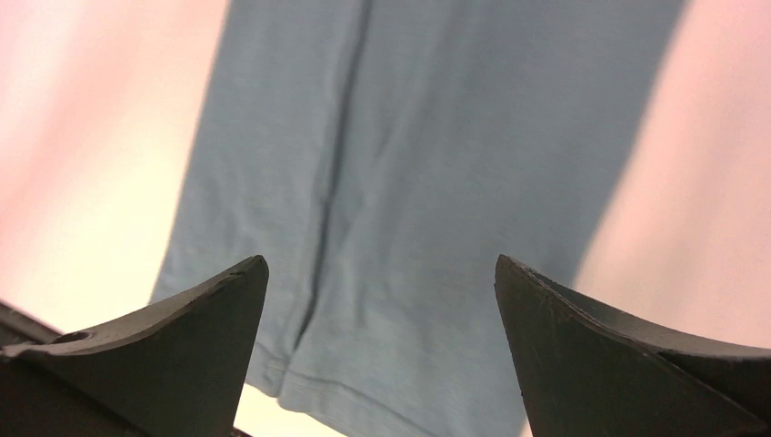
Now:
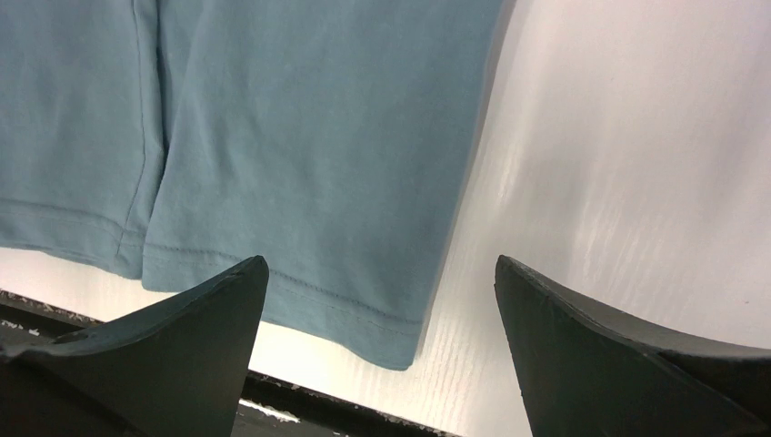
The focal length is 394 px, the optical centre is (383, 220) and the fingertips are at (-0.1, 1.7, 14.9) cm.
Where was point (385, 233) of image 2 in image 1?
[482, 392]
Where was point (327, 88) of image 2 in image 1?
[449, 273]
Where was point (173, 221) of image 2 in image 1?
[313, 356]
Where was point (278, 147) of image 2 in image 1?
[405, 310]
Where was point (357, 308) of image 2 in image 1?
out of view
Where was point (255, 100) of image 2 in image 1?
[390, 272]
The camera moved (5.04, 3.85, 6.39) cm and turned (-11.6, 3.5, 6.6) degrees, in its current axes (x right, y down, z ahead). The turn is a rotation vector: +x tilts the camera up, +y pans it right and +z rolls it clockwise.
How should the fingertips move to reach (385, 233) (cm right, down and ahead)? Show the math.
In image 1: (482, 392)
Lens distortion: small
Corrected for the turn = (482, 392) rotated by (11.6, -3.5, -6.6) degrees = (465, 292)
Shift in x = 465 - 385 = 80 px
Pixels from centre = 465 - 383 = 82 px
Depth = (focal length * move right - pixels from centre * move ahead) / shift = (394 * 5.04 - 82 * 6.39) / 80 = (1985.76 - 523.98) / 80 = 1461.78 / 80 = 18.3 cm
Right of the camera = (x - centre x) * depth / focal length = (385 - 383) * 18.3 / 394 = 0.1 cm
Down from the camera = (y - centre y) * depth / focal length = (233 - 220) * 18.3 / 394 = 0.6 cm
From the fingertips = (right, down, depth) - fingertips = (0.1, 0.6, 18.3) - (-0.1, 1.7, 14.9) = (0.2, -1.1, 3.4) cm
Would closing now pinch that exact spot? no
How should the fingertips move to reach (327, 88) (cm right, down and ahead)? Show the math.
In image 1: (449, 273)
Lens distortion: small
Corrected for the turn = (449, 273) rotated by (11.6, -3.5, -6.6) degrees = (425, 186)
Shift in x = 425 - 327 = 98 px
Pixels from centre = 425 - 383 = 42 px
Depth = (focal length * move right - pixels from centre * move ahead) / shift = (394 * 5.04 - 42 * 6.39) / 98 = (1985.76 - 268.38) / 98 = 1717.38 / 98 = 17.5 cm
Right of the camera = (x - centre x) * depth / focal length = (327 - 383) * 17.5 / 394 = -2.5 cm
Down from the camera = (y - centre y) * depth / focal length = (88 - 220) * 17.5 / 394 = -5.9 cm
From the fingertips = (right, down, depth) - fingertips = (-2.5, -5.9, 17.5) - (-0.1, 1.7, 14.9) = (-2.4, -7.6, 2.6) cm
Would closing now pinch that exact spot? no
